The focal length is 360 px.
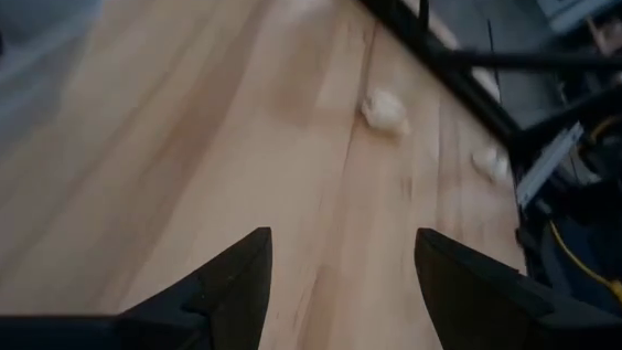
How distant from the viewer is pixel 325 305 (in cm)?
25.3

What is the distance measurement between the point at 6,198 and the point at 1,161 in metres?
0.019

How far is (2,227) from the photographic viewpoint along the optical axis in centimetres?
16.3

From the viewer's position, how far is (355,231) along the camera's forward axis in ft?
0.993

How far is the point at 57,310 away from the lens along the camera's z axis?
0.162 m

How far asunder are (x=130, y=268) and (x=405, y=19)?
18.65 inches

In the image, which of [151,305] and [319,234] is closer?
[151,305]

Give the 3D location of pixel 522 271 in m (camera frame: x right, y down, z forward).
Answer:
(0.285, 0.130, 0.471)

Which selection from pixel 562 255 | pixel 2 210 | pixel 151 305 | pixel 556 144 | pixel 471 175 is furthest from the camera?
pixel 562 255

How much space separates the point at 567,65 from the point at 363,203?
0.384 meters

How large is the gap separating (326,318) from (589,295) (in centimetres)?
190.7

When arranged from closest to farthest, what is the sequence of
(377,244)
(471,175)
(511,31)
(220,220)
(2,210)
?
(2,210) → (220,220) → (377,244) → (471,175) → (511,31)

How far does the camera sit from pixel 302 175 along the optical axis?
291 millimetres

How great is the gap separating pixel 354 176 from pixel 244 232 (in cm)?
13.2

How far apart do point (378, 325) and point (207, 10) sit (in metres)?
0.291

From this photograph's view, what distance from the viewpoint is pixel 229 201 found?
24.1cm

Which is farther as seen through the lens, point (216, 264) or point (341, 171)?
point (341, 171)

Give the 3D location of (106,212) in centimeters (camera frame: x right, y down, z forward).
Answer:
(-11.0, 2.0, 19.2)

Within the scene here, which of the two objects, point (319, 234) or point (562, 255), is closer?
point (319, 234)

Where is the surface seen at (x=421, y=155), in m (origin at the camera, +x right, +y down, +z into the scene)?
(0.132, -0.023, 0.424)

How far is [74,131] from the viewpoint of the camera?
7.81 inches

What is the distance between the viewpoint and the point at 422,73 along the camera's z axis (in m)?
0.518

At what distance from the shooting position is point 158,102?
0.238m
